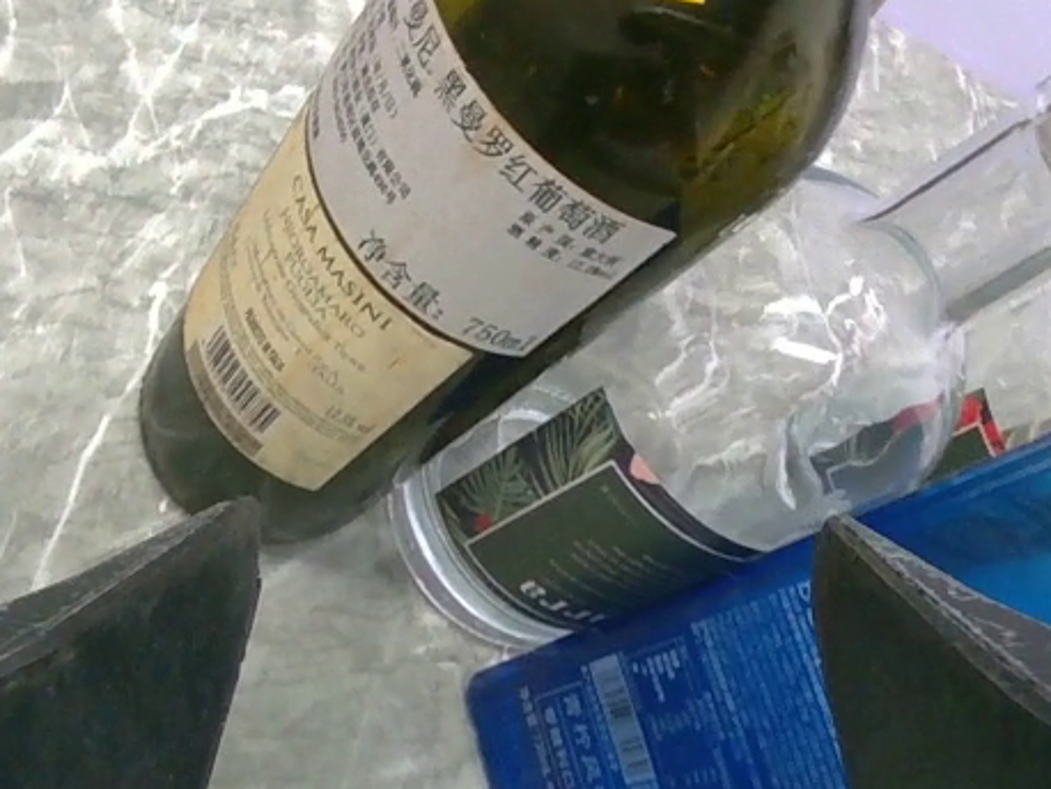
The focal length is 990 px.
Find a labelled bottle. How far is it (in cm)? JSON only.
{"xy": [749, 416], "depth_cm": 21.6}
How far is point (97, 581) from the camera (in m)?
0.109
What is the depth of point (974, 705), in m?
0.090
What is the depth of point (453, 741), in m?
0.290
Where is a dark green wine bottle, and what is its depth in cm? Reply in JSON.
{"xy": [579, 97], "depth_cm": 13.9}
